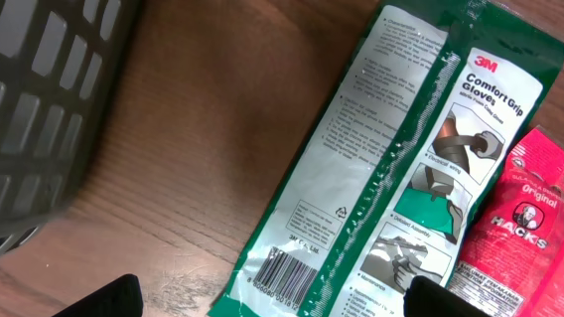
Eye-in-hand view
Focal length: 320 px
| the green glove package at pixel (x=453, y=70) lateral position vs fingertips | 13cm right. |
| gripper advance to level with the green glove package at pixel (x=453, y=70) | 16cm. |
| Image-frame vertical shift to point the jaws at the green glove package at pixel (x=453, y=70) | Up. |
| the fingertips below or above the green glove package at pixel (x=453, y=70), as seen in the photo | Below. |
